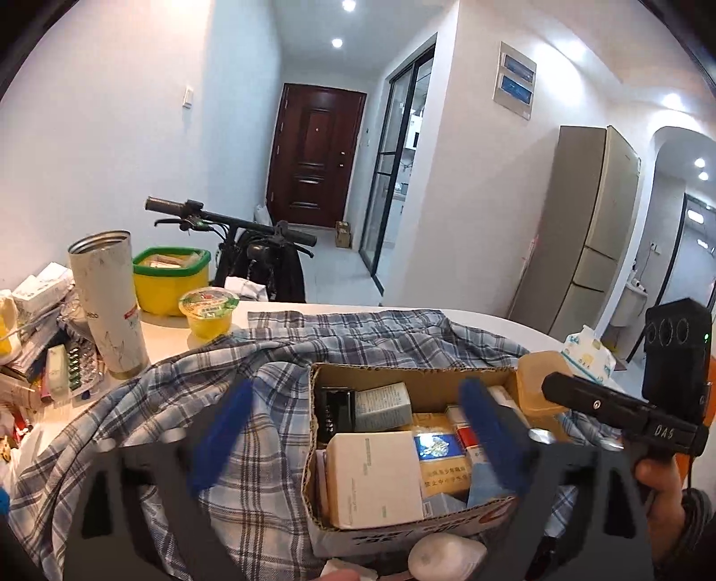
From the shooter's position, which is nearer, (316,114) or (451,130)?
(451,130)

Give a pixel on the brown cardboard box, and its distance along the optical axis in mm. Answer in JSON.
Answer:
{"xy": [412, 380], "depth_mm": 229}

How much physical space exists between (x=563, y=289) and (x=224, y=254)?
5.902ft

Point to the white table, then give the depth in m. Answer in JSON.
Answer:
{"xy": [358, 308], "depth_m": 0.519}

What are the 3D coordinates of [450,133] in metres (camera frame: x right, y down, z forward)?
(0.519, -0.940, 1.259)

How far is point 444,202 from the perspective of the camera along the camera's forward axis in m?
1.450

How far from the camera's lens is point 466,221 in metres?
1.519

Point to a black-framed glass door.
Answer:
(394,178)

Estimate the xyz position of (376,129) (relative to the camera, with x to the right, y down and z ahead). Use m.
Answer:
(0.216, -2.004, 2.733)

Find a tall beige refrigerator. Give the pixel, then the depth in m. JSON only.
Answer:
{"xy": [581, 233], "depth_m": 1.220}

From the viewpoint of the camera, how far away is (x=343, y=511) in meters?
0.100

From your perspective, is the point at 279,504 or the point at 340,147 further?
the point at 340,147

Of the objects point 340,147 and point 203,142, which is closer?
point 203,142

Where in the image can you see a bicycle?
(251, 241)

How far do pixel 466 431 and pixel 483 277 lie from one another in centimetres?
170.0

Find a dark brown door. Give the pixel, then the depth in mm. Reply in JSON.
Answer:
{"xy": [315, 154], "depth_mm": 3495}

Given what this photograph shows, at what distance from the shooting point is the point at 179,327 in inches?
14.09

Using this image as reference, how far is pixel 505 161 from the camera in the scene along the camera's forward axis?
1.360 m

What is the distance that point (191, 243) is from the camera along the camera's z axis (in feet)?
4.157

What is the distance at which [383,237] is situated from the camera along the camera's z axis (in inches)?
102.78

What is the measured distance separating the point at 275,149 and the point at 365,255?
2094 millimetres

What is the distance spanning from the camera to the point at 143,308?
1.178 ft

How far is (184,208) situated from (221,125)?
4.036ft
